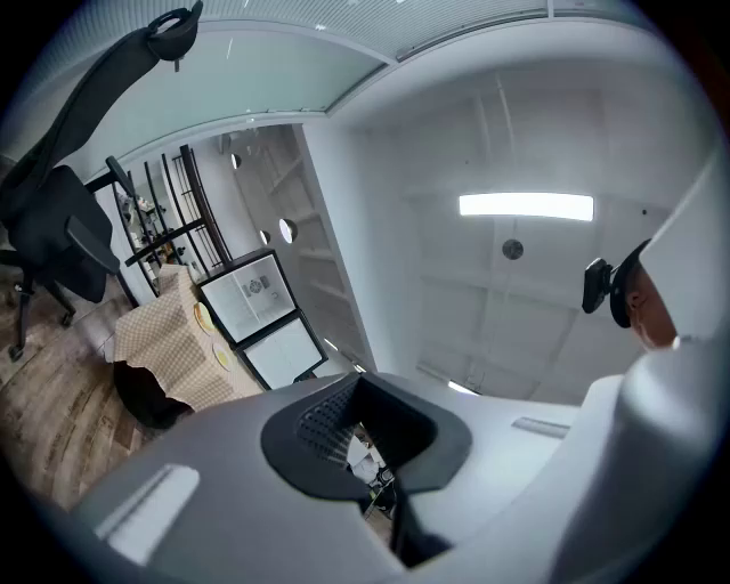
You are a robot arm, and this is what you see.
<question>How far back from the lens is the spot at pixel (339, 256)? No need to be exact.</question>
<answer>The depth is 219cm.</answer>
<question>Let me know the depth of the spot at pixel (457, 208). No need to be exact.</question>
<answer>The camera is 223cm from the spot at pixel (457, 208).</answer>
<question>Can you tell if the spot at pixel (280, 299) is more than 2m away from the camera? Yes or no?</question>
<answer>no</answer>
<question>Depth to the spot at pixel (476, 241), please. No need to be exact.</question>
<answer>228cm or so.</answer>
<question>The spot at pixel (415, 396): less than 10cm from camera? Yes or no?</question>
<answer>yes</answer>
